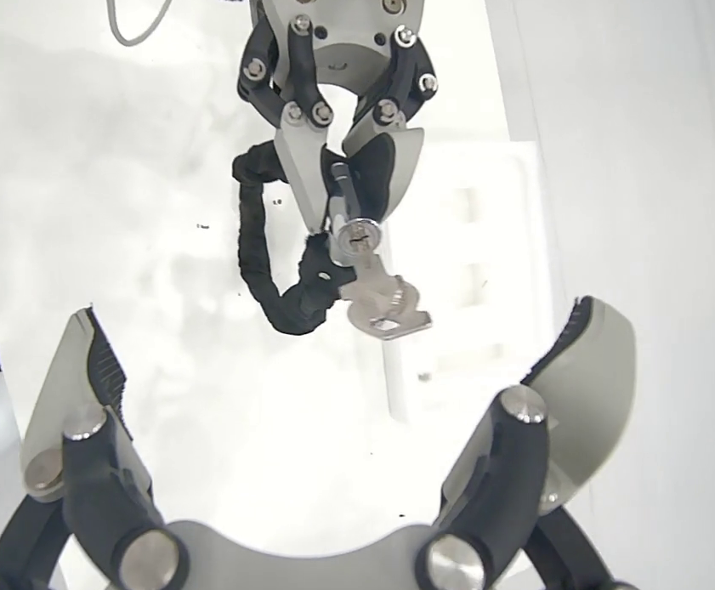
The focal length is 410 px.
What is the depth value of the keyhole at (357, 241) in mm? 162
Which one is less deep in the scene, the point at (479, 233) or the point at (207, 370)? point at (207, 370)
The point at (218, 484) — depth in mm? 417
